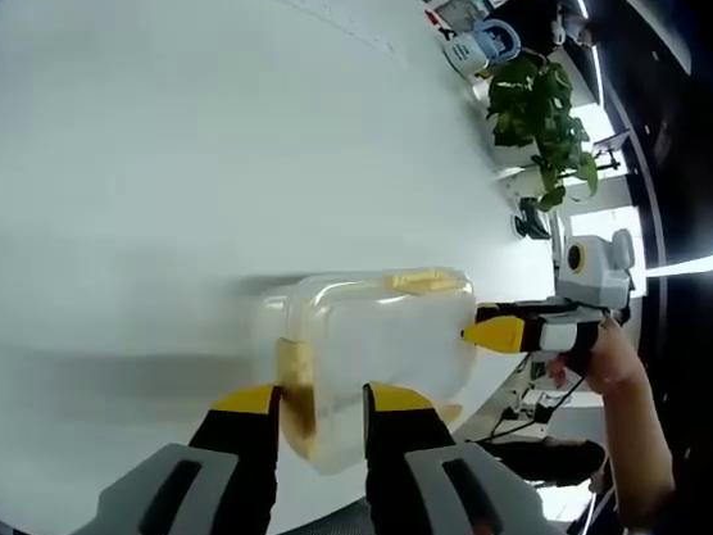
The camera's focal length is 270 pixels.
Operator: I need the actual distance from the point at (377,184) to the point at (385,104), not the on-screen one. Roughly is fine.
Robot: 12 centimeters
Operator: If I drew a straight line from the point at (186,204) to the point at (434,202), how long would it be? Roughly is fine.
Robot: 28 centimeters
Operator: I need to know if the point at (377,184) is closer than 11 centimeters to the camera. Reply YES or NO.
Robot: NO
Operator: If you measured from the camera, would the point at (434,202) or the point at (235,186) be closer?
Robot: the point at (235,186)
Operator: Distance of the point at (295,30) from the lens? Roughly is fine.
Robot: 20 centimeters
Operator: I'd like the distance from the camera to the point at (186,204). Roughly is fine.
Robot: 14 centimeters
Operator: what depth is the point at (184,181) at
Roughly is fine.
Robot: 14 centimeters
